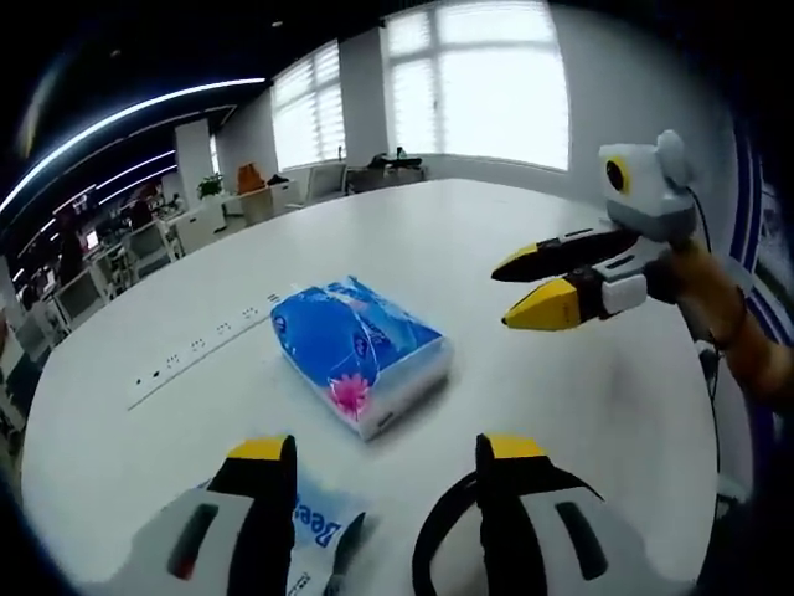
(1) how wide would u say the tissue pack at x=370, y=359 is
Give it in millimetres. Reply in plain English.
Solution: The real width of the tissue pack at x=370, y=359 is roughly 90 millimetres.
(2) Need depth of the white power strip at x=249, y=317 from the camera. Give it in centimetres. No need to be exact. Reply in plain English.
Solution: The range from the camera to the white power strip at x=249, y=317 is 31 centimetres.
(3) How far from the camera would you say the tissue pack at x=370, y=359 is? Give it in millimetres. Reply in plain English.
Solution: In camera coordinates, the tissue pack at x=370, y=359 has a depth of 169 millimetres.
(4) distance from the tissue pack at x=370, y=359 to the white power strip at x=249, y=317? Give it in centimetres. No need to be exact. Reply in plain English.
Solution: The distance from the tissue pack at x=370, y=359 to the white power strip at x=249, y=317 is 23 centimetres.
